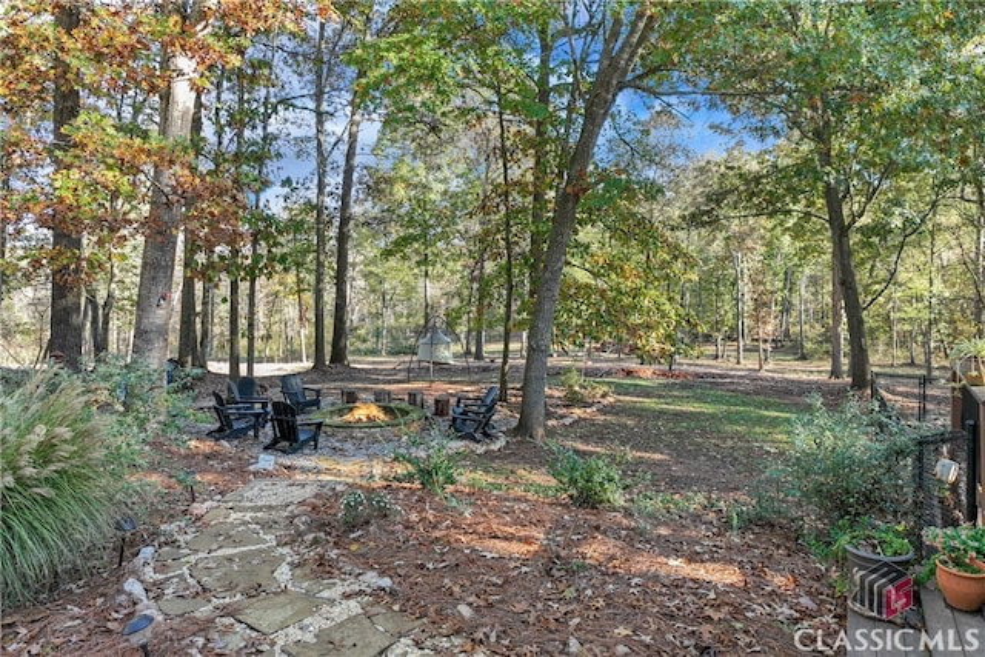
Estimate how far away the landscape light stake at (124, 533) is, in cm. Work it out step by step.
Edge pixels: (122, 516), (122, 566)
Actual size ~ 30.2 cm
Apparent size = 566 - 516 = 50 px
Focal length ~ 560 px
Distance from the camera = focal length * actual size / apparent size = 560 * 30.2 / 50 = 338.2 cm
